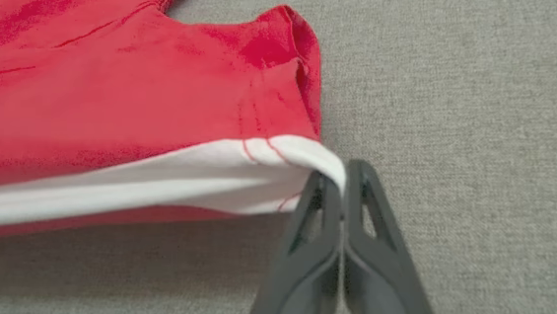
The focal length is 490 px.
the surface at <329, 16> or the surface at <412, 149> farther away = The surface at <329, 16>
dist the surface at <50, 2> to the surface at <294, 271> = 28.5 cm
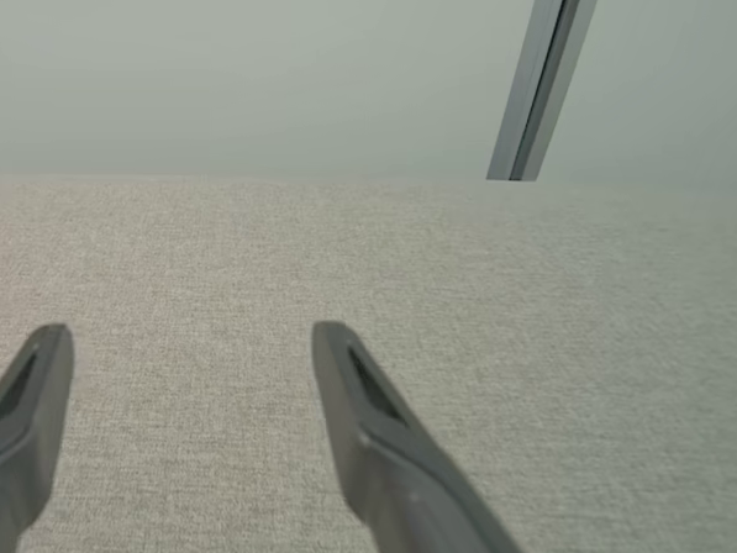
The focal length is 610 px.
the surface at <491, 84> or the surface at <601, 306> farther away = The surface at <491, 84>
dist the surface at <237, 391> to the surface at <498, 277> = 16.0 cm
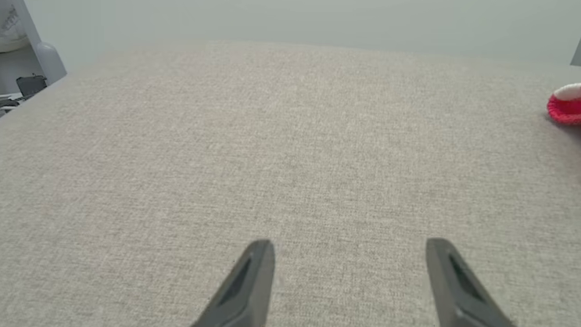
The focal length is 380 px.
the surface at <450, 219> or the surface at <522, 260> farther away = The surface at <450, 219>
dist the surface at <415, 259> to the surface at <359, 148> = 9.1 cm
